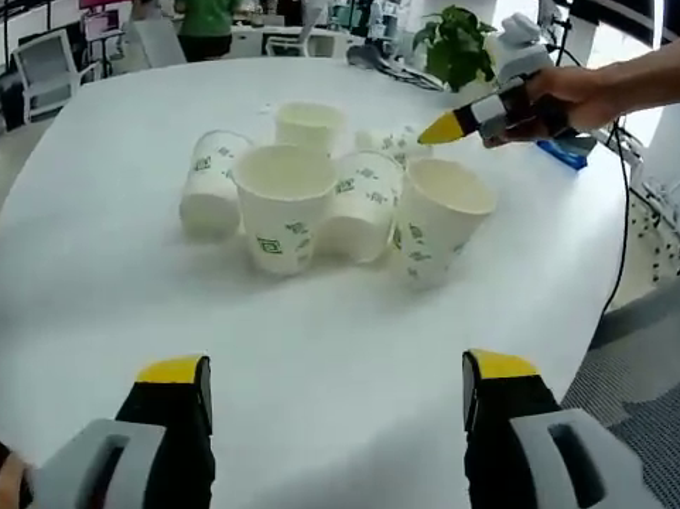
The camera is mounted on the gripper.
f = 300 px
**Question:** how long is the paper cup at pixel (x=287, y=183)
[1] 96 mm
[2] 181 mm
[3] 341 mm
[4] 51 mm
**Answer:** 1

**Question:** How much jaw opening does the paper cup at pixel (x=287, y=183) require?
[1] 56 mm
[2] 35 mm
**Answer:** 1

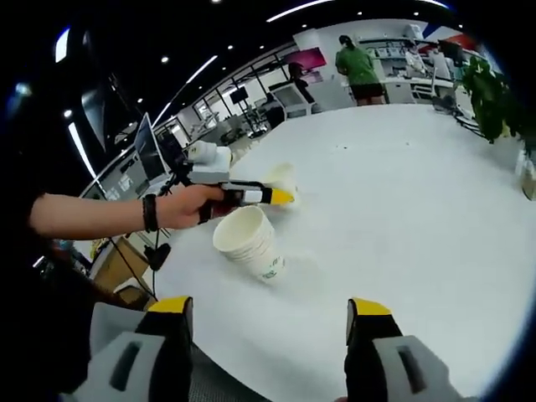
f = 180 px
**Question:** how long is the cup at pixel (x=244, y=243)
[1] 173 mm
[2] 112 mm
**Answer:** 2

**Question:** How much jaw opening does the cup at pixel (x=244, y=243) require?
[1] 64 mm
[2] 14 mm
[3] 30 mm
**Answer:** 1

